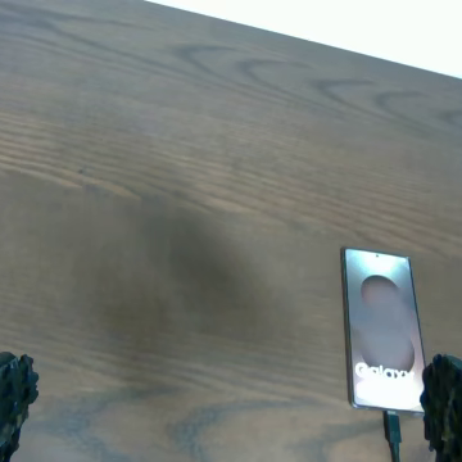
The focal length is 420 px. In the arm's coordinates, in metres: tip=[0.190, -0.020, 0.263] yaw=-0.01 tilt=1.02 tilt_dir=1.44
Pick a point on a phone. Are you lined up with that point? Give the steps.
Phone: at (384, 340)
Going straight down, the gripper lands at: (153, 453)
Error right in the image ≈ 0.211 m
Error up in the image ≈ 0.102 m
Image right, in the arm's axes = (cos(yaw), sin(yaw)) = (cos(-0.01), sin(-0.01)) = (1.000, -0.010)
Image up, in the arm's axes = (-sin(yaw), cos(yaw)) = (0.010, 1.000)
Move = error right · image right + error up · image up = 0.211 · (1.000, -0.010) + 0.102 · (0.010, 1.000) = (0.212, 0.100) m
Goal = tip + move = (0.190, -0.020) + (0.212, 0.100) = (0.402, 0.080) m
Length of the move = √(0.212² + 0.100²) = 0.234 m
Lined up (within 0.02 m)? 0.234 ≥ 0.02, so no
